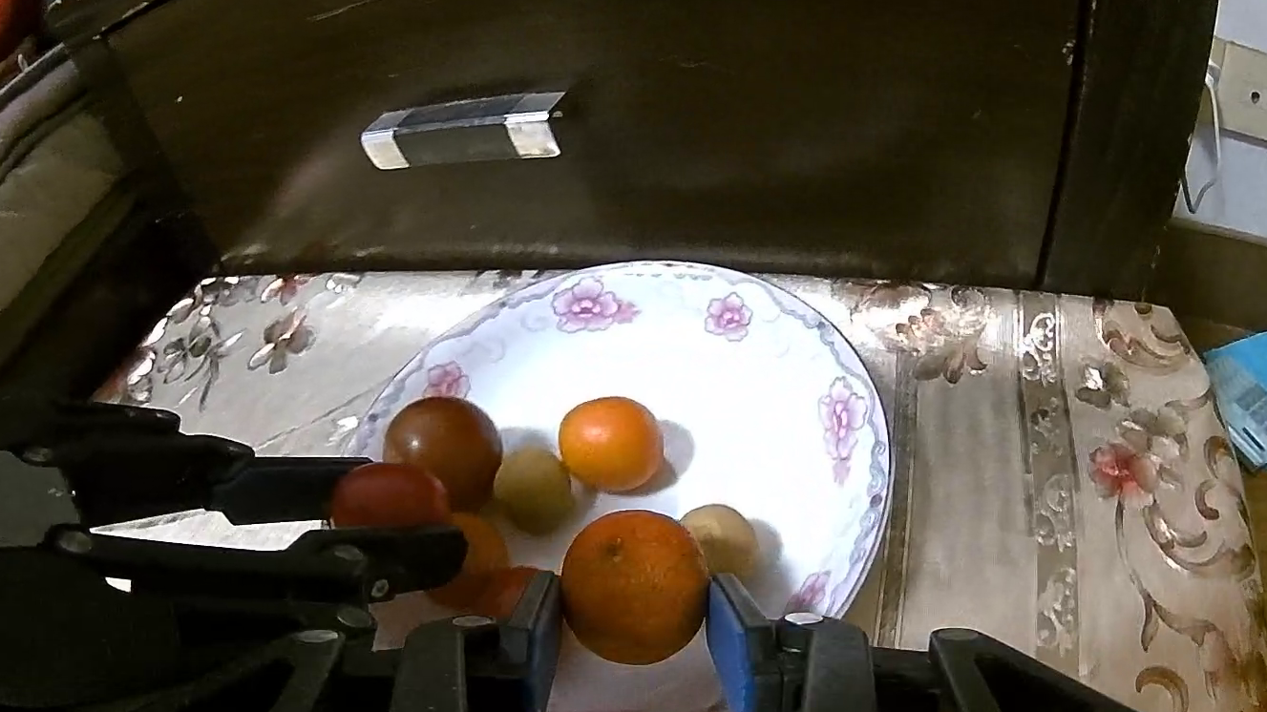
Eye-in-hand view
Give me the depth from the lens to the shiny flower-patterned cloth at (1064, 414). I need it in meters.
0.219
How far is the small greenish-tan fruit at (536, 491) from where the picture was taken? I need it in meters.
0.223
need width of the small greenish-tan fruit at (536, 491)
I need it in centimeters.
2.9
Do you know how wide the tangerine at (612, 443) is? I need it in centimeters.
3.4
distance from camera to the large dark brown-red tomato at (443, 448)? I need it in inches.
8.6
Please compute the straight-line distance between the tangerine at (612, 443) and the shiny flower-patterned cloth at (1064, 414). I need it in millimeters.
159
